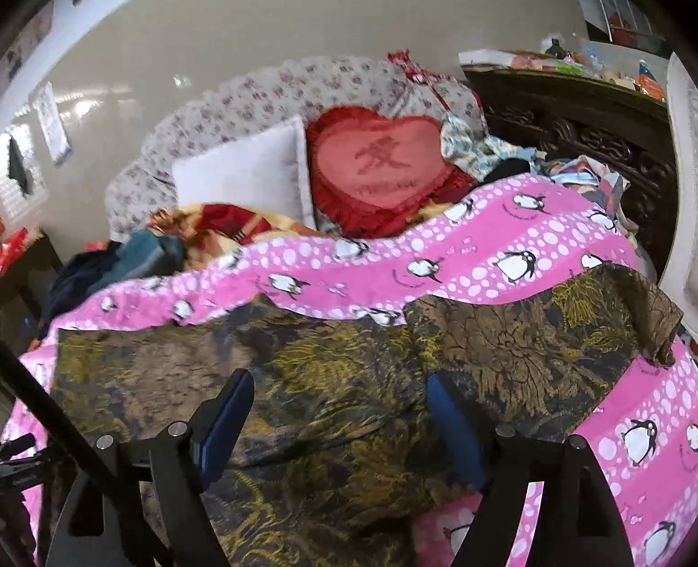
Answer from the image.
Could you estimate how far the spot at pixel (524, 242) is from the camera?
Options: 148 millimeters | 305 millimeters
305 millimeters
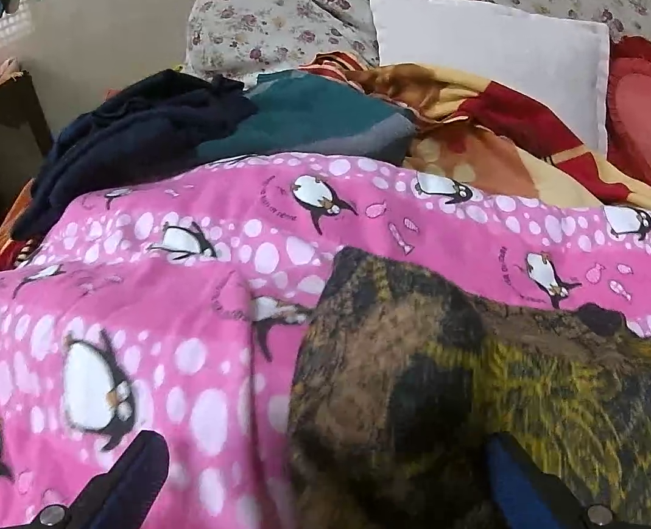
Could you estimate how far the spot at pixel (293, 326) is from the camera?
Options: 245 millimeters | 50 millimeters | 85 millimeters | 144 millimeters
144 millimeters
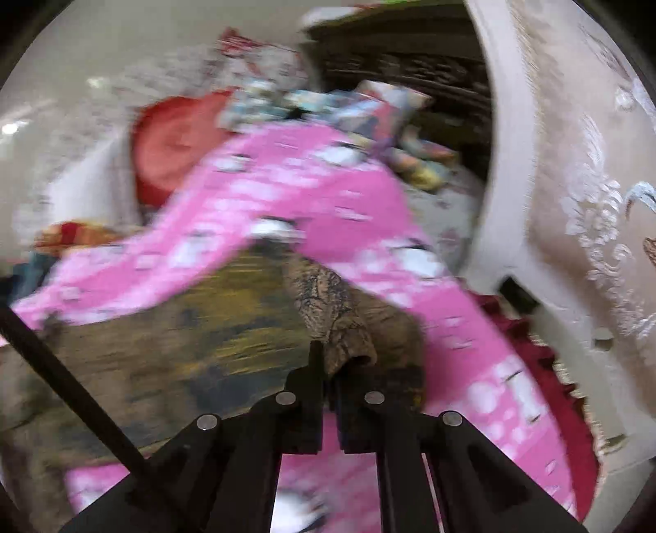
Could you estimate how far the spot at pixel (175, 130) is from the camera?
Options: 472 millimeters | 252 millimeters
472 millimeters
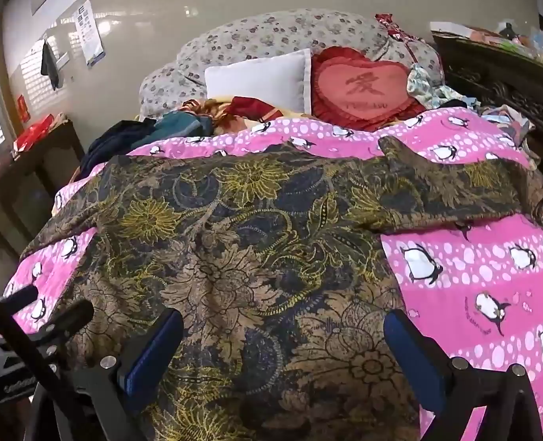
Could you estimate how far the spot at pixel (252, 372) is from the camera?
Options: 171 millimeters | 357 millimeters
171 millimeters
